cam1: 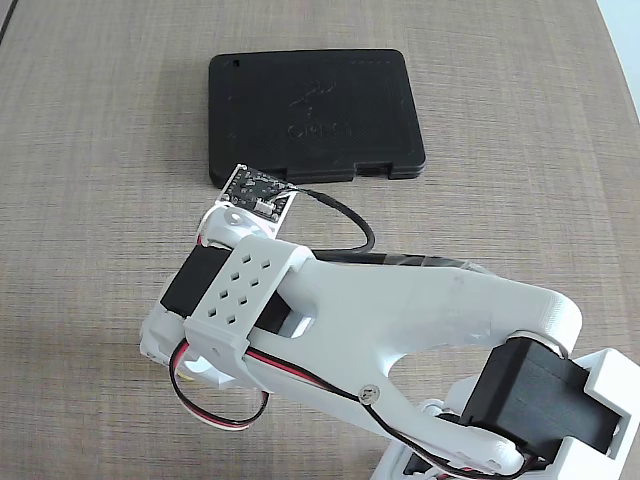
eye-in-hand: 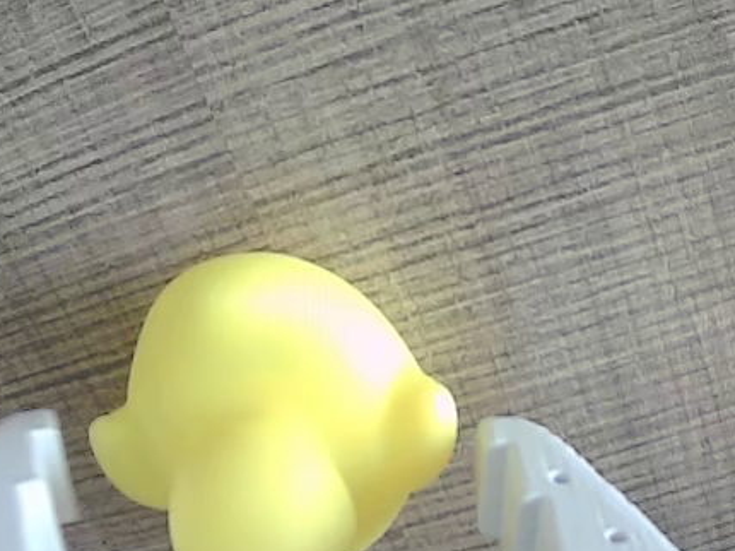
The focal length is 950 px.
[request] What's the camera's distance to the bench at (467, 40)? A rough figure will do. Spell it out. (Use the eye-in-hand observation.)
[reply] Nine centimetres.
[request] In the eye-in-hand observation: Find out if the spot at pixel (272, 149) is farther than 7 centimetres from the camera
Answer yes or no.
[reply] Yes.
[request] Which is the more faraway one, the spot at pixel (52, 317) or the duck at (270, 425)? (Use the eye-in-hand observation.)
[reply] The spot at pixel (52, 317).
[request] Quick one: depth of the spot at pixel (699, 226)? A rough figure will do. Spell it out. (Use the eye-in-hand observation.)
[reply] Ten centimetres.
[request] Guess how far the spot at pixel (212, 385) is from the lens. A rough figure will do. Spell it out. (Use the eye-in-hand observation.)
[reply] Nine centimetres.
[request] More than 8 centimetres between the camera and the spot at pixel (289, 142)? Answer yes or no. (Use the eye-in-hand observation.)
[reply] Yes.
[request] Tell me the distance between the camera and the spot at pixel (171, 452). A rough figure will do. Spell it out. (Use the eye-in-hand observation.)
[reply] Nine centimetres.
